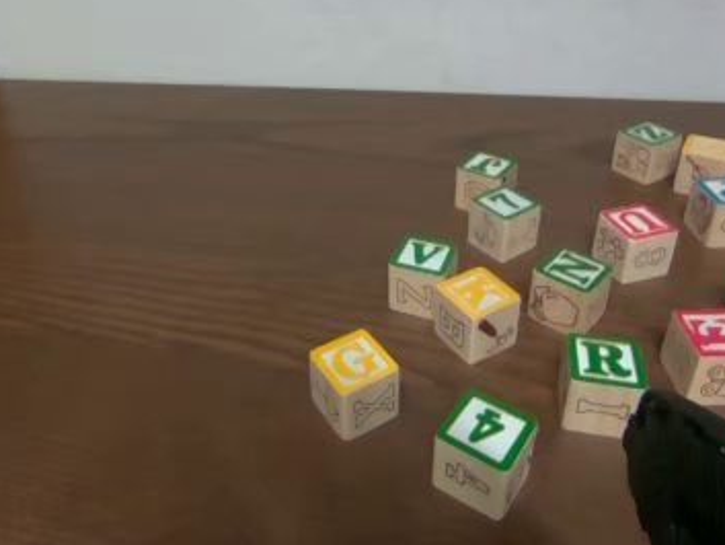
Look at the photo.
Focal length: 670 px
What's the distance from my viewpoint to the small green-lettered wooden cube at x=602, y=367? In inches, please.
Answer:
11.0 inches.
narrower than 2.7 inches, the yellow-faced cube at x=479, y=303?
Answer:
Yes.
the depth at the yellow-faced cube at x=479, y=303? In inches, please.
Answer:
12.6 inches.
